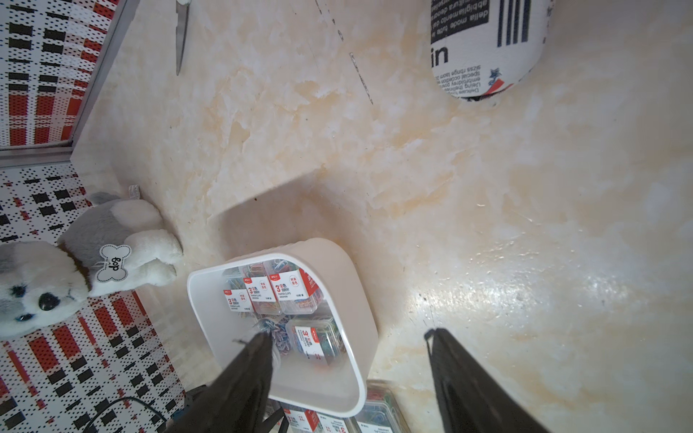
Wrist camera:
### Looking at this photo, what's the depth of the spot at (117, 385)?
The spot at (117, 385) sits about 24 inches away.

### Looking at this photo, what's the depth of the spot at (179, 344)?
The spot at (179, 344) sits about 23 inches away.

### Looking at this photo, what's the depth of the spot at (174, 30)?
The spot at (174, 30) sits about 12 inches away.

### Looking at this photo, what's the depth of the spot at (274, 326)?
The spot at (274, 326) sits about 12 inches away.

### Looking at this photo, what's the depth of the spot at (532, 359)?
The spot at (532, 359) sits about 8 inches away.

